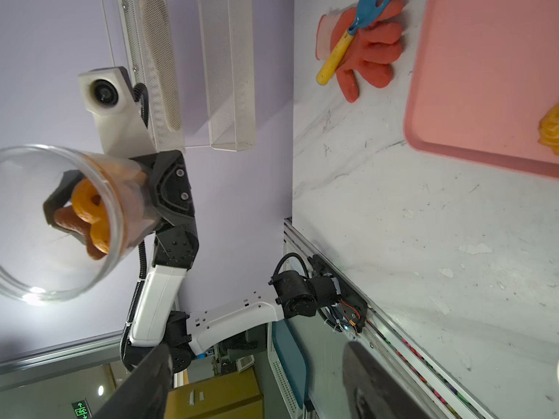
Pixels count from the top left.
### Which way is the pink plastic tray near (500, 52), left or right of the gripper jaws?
Should be right.

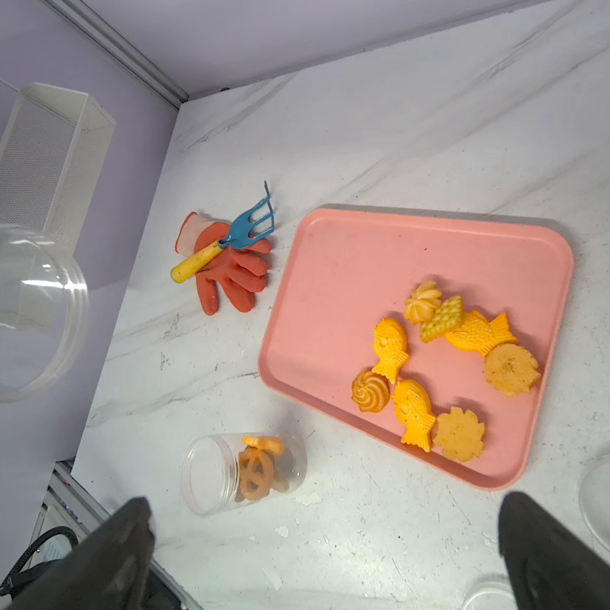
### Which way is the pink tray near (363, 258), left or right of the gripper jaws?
Should be right.

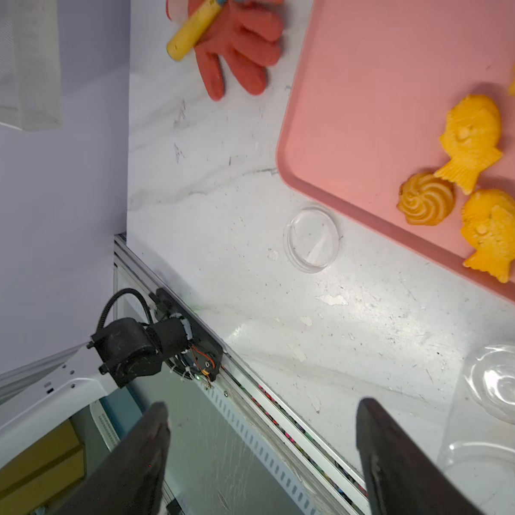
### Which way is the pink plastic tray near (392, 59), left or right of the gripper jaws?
Should be right.

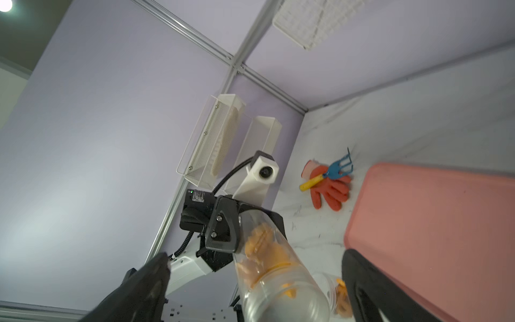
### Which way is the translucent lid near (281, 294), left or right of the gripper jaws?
Should be right.

